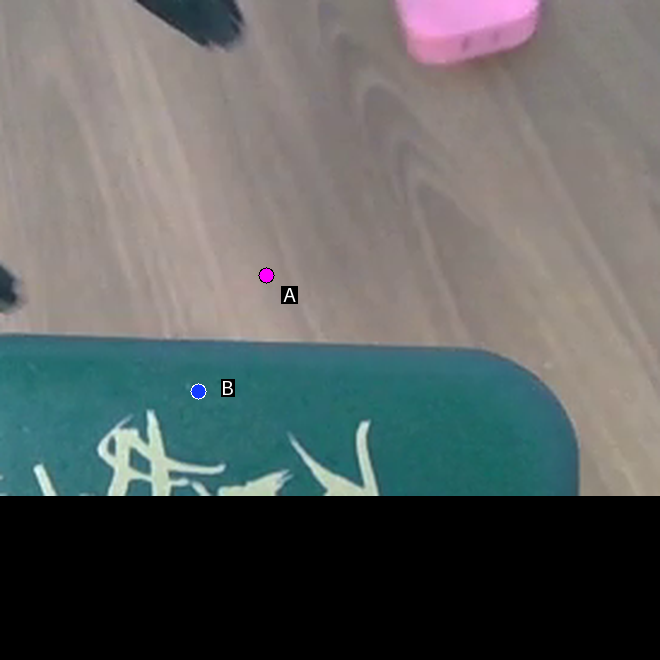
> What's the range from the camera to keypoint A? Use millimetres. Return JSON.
{"result_mm": 382}
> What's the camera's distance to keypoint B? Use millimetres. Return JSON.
{"result_mm": 73}
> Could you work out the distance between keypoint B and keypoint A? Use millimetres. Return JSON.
{"result_mm": 309}
